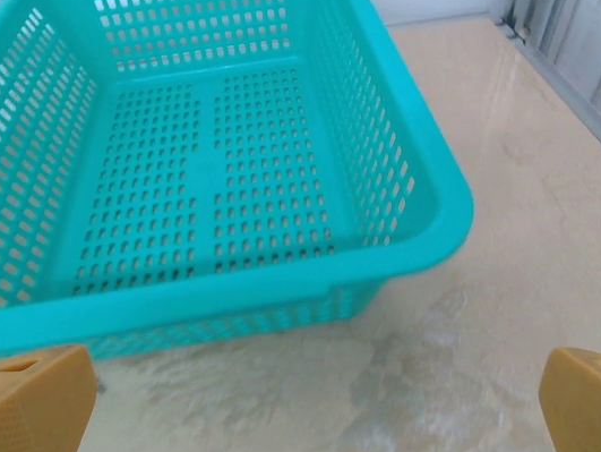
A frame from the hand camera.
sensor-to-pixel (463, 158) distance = 13.1 inches
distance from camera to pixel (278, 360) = 9.7 inches
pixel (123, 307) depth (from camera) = 6.1 inches
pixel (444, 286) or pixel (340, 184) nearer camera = Pixel (444, 286)
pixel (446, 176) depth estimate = 7.0 inches
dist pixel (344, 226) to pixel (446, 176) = 4.8 inches
